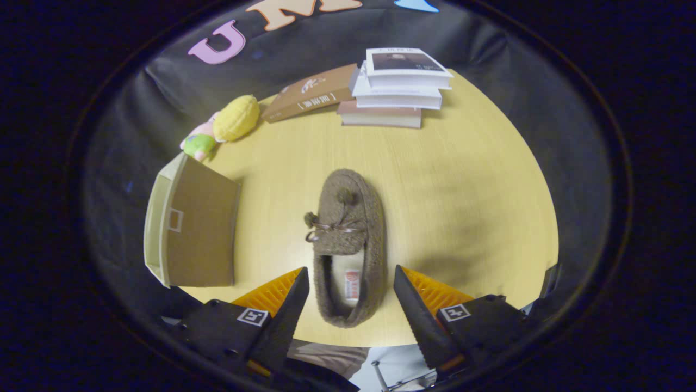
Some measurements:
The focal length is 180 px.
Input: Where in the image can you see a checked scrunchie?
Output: Not in this picture.
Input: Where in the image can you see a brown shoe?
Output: <350, 239>
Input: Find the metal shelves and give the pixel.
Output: Not found.
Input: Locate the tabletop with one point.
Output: <463, 179>
